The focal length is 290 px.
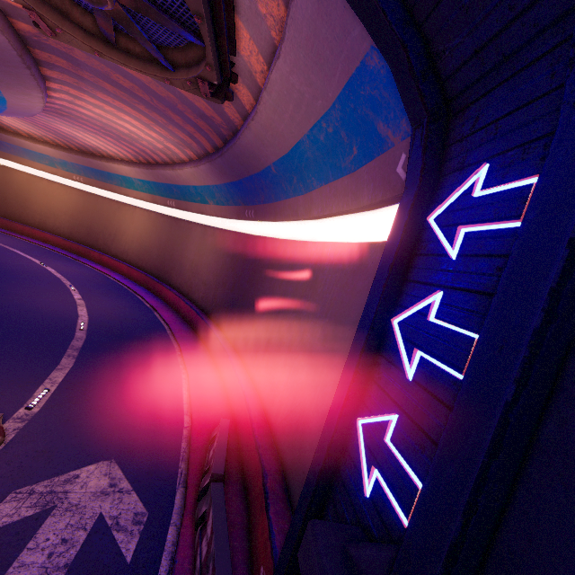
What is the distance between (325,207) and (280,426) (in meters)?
6.76

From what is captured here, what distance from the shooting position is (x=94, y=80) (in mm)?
13070

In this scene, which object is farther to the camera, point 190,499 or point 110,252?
point 110,252

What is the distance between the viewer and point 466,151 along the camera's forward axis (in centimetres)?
337

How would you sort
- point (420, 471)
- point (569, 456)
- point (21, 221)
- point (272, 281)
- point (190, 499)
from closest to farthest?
point (569, 456) < point (420, 471) < point (190, 499) < point (272, 281) < point (21, 221)

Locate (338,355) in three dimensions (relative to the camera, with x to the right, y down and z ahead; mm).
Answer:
(1146, 1531, 6488)

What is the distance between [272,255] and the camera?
46.3ft

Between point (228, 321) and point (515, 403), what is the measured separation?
53.9 ft

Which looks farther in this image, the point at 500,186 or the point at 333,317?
the point at 333,317

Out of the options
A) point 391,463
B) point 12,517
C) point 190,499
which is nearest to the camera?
point 391,463

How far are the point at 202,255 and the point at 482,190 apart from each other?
883 inches

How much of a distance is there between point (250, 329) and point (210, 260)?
32.2ft

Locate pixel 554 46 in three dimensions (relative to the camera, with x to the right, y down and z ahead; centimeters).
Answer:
(226, -204, 243)

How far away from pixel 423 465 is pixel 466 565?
2.40 feet

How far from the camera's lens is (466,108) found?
3.42 m

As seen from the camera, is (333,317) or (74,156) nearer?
(333,317)

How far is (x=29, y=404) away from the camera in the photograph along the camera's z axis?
902 centimetres

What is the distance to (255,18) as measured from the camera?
21.5 ft

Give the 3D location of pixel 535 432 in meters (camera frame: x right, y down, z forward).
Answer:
(1.66, 0.97, 1.93)

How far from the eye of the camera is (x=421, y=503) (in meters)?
2.29

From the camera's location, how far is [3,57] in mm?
10750

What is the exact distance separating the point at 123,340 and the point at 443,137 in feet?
56.1

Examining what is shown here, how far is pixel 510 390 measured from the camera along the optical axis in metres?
1.88
